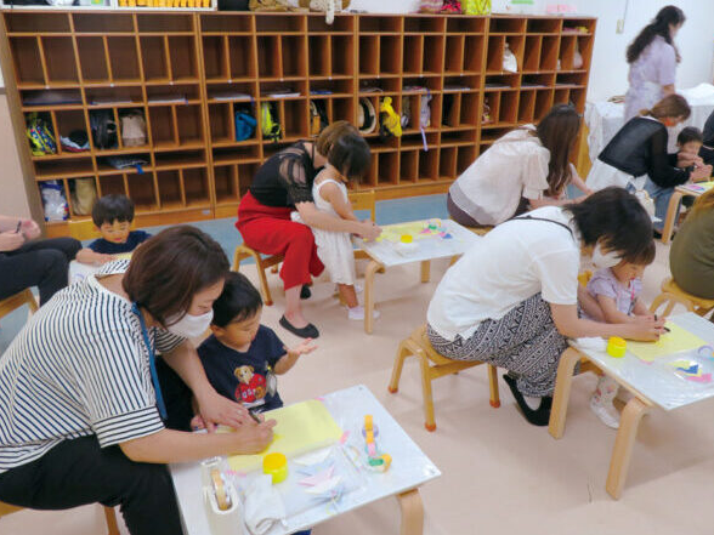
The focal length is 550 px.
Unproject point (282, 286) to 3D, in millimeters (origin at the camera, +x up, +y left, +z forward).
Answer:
(-118, 454, 3352)

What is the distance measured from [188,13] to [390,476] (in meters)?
3.81

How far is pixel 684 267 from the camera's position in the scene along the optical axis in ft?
7.95

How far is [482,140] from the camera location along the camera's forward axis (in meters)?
5.37

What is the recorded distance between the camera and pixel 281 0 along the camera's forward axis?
403 cm

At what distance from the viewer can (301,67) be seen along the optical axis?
4.38 m

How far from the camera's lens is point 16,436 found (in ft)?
3.90

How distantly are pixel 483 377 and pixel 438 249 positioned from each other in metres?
0.68

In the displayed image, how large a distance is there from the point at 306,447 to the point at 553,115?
2309mm

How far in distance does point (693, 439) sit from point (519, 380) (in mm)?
661

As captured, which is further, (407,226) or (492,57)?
(492,57)

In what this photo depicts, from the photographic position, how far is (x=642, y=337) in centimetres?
186

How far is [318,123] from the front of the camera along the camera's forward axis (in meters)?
4.53

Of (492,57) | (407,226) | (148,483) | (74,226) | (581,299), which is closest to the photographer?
(148,483)

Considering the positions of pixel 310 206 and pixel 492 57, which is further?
pixel 492 57

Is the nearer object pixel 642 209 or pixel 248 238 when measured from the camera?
pixel 642 209

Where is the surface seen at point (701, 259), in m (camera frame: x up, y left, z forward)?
(0.04, -1.45, 2.36)

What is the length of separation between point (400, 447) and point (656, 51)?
431 cm

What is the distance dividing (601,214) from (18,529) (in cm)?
202

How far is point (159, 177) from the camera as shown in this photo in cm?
457

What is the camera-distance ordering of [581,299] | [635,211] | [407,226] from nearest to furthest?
[635,211], [581,299], [407,226]

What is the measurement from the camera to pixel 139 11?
3668mm

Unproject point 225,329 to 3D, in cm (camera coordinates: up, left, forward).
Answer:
(-17, 36, 153)
